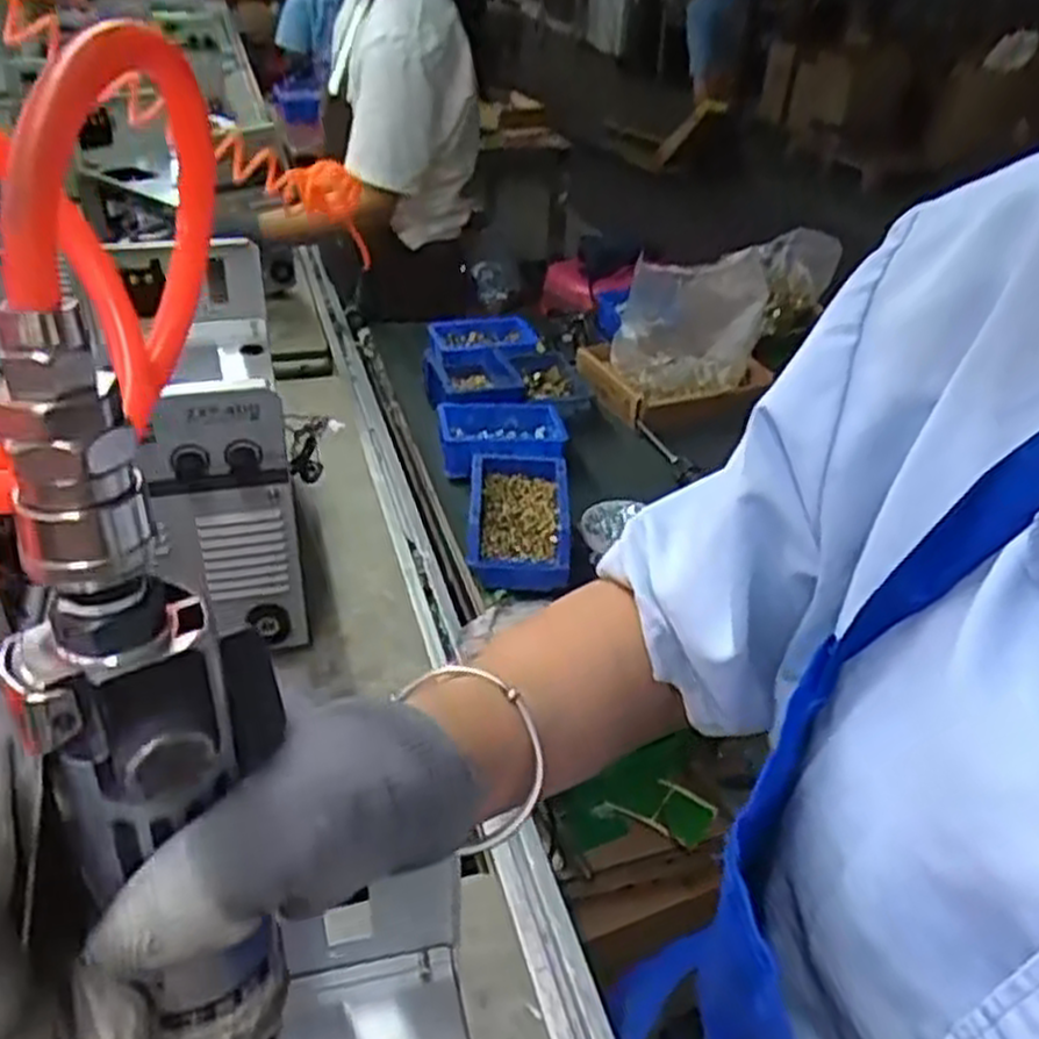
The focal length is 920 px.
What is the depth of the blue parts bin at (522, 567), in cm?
97.0
